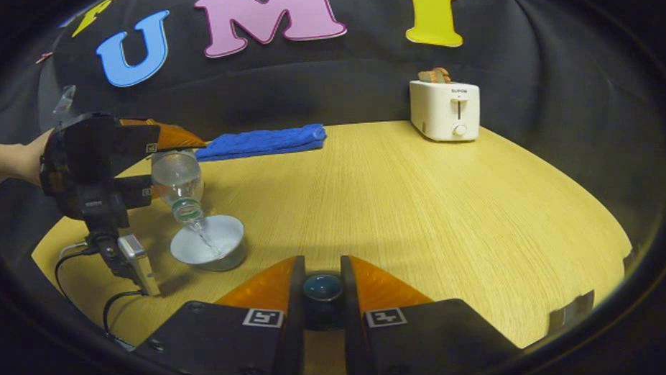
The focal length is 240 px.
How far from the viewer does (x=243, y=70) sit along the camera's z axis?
0.53 m

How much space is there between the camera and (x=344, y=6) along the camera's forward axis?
43.2 centimetres

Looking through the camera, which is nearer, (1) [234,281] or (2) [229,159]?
(1) [234,281]

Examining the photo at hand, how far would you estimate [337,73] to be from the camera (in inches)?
22.49

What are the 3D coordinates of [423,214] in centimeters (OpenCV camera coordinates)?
(12.4, 4.3, 29.5)

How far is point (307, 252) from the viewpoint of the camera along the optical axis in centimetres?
25.7

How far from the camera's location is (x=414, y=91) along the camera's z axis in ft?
1.85

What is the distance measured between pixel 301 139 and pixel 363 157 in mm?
169

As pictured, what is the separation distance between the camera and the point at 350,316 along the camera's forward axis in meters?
0.08

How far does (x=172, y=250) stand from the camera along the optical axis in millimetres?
192

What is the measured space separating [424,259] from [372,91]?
0.57 m

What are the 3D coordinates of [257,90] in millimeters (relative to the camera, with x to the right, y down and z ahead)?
(-213, -312, 574)

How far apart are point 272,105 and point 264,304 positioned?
2.100 ft

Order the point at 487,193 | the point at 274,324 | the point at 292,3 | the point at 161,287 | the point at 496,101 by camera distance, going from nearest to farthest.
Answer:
the point at 274,324 < the point at 161,287 < the point at 487,193 < the point at 292,3 < the point at 496,101

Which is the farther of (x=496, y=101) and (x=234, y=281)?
(x=496, y=101)

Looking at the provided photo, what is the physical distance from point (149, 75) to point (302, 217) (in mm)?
675

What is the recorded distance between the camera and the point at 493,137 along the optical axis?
1.696ft
